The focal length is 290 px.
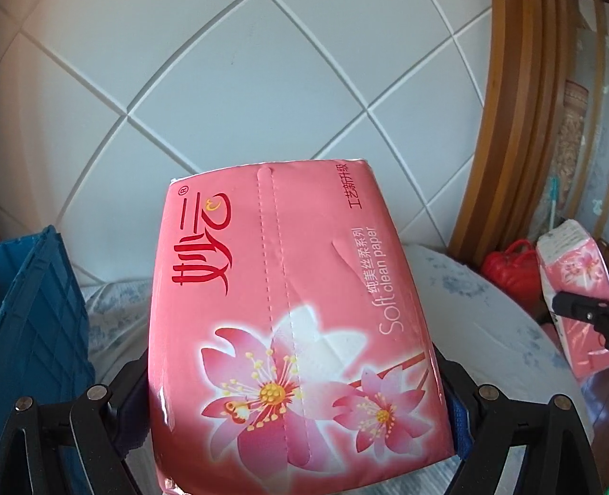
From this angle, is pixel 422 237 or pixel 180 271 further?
pixel 422 237

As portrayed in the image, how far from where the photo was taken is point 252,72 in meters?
0.579

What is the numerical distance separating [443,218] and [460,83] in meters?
0.515

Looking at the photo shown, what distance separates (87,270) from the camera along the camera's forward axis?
26.15 inches

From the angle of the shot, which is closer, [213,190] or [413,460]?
[413,460]

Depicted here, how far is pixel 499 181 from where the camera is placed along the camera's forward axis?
0.889 metres

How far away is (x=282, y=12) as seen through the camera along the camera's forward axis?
0.517 m

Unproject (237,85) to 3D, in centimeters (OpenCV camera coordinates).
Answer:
(-15.0, -36.9, 58.4)

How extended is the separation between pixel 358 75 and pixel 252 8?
0.320 meters

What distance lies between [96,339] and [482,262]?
4.254 ft

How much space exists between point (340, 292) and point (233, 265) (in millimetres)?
37

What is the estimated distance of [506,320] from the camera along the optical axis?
2.245 feet

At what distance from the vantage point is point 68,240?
1.974 feet

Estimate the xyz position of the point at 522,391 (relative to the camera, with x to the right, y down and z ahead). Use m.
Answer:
(0.509, 0.331, 0.478)

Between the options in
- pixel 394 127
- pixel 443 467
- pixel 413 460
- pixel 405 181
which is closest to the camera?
pixel 413 460

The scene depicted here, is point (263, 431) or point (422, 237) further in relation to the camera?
point (422, 237)

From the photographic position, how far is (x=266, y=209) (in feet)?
0.364

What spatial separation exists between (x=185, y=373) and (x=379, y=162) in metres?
0.839

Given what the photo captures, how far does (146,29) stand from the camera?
17.14 inches

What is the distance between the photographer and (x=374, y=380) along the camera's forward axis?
80mm

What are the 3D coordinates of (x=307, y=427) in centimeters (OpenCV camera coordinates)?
(0.1, 5.1, 7.3)

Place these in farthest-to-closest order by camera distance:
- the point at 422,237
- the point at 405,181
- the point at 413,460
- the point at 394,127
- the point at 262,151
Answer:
the point at 422,237 > the point at 405,181 > the point at 394,127 > the point at 262,151 > the point at 413,460

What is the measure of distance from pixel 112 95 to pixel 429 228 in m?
1.090
